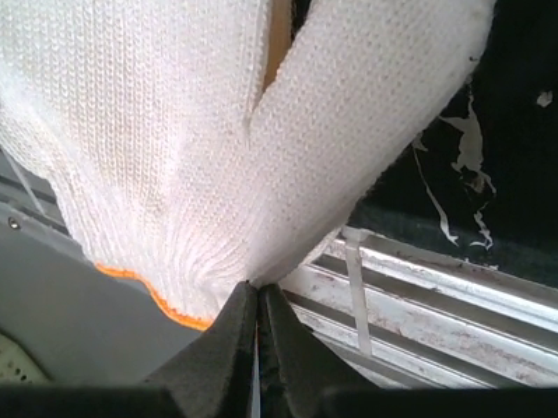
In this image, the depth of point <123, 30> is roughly 13.6 centimeters.
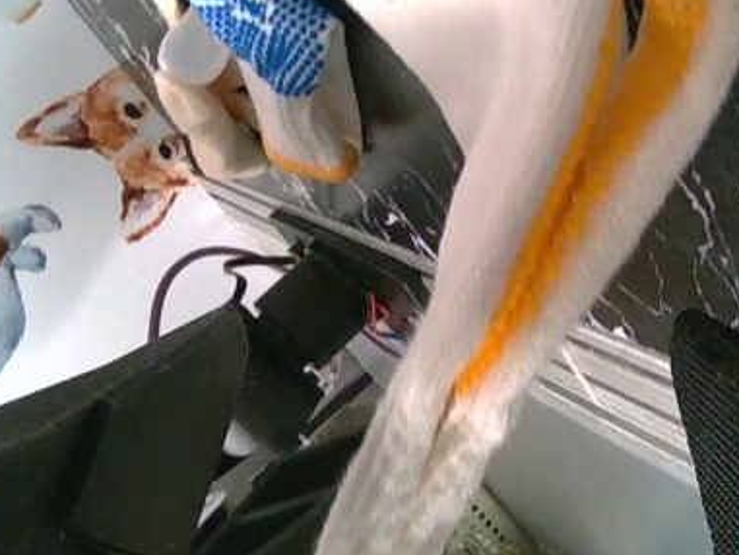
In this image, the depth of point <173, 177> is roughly 77.2 centimeters.
